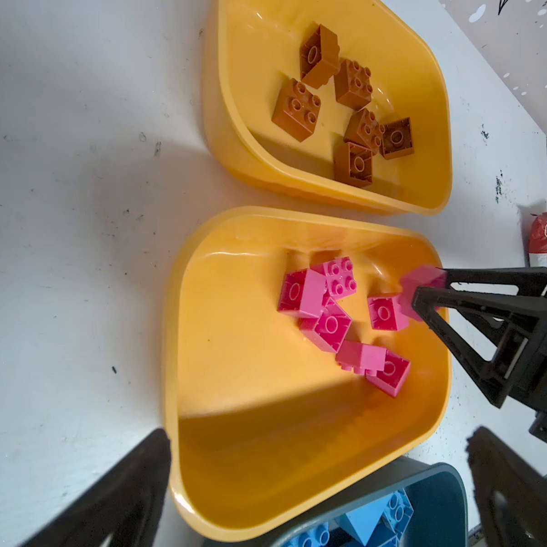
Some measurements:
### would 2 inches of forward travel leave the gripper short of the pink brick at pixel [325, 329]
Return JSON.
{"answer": true}

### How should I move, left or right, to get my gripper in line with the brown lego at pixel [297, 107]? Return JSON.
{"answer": "left"}

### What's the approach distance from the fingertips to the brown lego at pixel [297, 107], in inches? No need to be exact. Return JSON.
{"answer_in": 9}

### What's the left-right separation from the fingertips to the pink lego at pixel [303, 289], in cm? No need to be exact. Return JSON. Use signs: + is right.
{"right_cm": -1}

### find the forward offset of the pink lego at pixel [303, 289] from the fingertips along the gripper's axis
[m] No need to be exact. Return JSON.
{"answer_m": 0.13}

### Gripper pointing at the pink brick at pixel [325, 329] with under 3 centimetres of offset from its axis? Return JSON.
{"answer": false}

